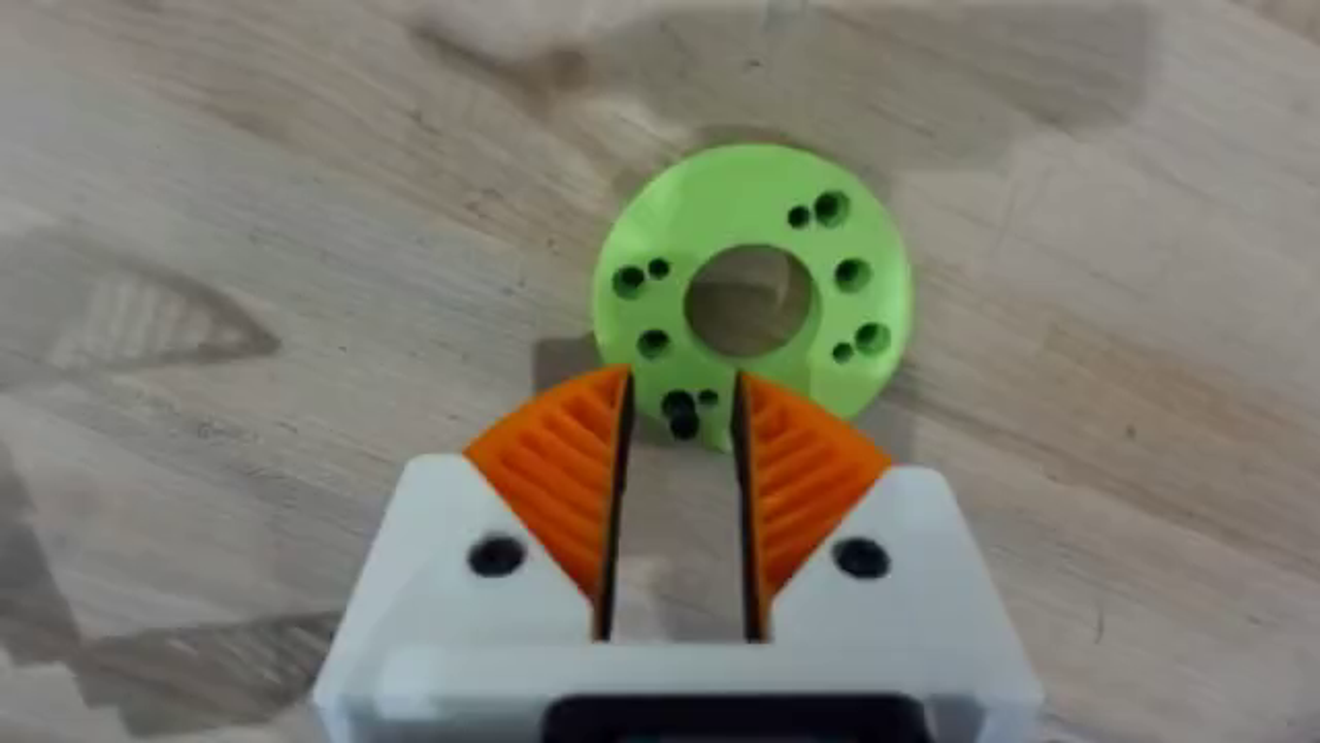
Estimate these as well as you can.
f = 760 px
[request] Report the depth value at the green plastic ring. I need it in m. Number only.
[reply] 0.224
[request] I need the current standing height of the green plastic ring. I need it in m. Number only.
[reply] 0.052
